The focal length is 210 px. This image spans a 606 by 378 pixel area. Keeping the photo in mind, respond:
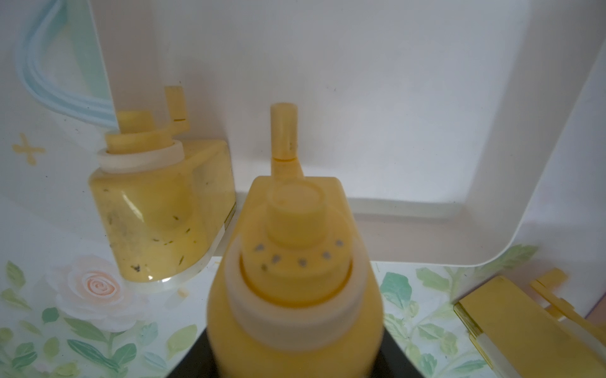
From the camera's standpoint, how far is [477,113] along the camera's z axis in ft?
0.539

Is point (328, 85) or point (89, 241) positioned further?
point (89, 241)

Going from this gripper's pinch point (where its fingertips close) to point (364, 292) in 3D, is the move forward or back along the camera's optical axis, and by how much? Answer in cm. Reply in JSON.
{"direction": "back", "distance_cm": 2.5}

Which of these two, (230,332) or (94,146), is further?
(94,146)

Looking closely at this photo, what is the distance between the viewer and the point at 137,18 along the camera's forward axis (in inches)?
5.48

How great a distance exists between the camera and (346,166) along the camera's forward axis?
0.177 metres

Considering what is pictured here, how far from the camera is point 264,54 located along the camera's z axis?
147mm

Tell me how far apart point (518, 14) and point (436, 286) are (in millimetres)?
227

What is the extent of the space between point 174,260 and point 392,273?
203 millimetres

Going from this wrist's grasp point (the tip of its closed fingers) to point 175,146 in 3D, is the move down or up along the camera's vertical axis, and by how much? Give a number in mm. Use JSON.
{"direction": "up", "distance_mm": 67}

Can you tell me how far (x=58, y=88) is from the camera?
0.504 feet

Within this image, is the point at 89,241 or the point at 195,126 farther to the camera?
the point at 89,241

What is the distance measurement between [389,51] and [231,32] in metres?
0.109

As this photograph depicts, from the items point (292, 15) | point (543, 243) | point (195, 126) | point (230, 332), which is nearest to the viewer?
point (230, 332)

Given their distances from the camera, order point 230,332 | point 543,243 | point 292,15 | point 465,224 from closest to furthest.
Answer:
point 230,332 → point 292,15 → point 465,224 → point 543,243

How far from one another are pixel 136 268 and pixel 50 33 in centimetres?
16.4

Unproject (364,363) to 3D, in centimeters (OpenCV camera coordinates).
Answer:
(1.9, 4.8, 6.1)

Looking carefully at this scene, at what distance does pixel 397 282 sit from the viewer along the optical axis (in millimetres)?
224

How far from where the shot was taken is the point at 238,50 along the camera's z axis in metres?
0.146

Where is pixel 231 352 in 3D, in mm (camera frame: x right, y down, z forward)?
(-19, 46, 61)

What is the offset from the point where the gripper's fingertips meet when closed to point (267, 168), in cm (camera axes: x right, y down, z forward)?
(-2.4, -6.2, 8.0)

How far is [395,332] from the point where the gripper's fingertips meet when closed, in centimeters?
22.7

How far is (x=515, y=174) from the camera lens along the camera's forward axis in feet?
0.513

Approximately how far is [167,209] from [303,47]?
12.7cm

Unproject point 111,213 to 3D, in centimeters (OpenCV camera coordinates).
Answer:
(-8.1, 1.3, 9.3)

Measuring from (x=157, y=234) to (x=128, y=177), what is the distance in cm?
2.7

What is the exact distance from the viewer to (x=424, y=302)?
23.5cm
